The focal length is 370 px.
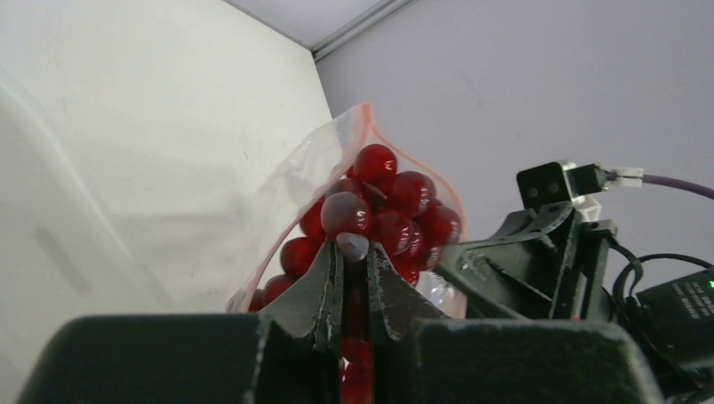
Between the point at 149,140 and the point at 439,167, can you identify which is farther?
the point at 439,167

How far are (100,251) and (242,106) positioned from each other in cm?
30.4

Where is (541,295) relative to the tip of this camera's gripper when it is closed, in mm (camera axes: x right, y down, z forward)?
(111, 34, 72)

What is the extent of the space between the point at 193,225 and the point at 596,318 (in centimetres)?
38.6

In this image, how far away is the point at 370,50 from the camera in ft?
2.522

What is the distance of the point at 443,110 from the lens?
71.1 centimetres

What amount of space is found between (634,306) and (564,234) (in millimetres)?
78

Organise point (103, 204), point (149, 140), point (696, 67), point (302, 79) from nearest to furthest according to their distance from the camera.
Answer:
point (103, 204)
point (149, 140)
point (696, 67)
point (302, 79)

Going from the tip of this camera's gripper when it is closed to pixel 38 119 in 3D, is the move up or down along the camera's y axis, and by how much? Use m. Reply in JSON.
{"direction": "up", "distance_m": 0.098}

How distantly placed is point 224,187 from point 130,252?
0.490 ft

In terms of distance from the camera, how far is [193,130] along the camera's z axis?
1.489 ft

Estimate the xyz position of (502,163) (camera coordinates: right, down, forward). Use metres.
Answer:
(0.257, -0.085, 0.669)

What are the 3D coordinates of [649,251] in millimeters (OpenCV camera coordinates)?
(470, 67, 590)

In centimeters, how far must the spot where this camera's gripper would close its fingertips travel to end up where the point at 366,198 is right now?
2.4

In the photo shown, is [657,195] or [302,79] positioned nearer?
[657,195]

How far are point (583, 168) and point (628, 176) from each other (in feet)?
0.122

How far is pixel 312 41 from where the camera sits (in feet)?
2.549

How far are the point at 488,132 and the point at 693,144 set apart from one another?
302mm

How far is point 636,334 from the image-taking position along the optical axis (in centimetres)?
25.0

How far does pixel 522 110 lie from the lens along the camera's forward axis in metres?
0.650

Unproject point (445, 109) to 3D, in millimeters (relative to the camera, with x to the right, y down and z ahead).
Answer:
(162, -195, 709)

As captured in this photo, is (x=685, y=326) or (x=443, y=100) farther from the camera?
(x=443, y=100)

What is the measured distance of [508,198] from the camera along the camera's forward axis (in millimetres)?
667

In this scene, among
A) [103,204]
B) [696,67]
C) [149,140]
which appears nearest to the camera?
[103,204]

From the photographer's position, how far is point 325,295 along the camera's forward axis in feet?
0.290

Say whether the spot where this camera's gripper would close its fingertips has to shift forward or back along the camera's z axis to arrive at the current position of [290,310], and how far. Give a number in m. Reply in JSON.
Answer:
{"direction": "back", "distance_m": 0.071}

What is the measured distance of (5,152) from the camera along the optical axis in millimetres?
285
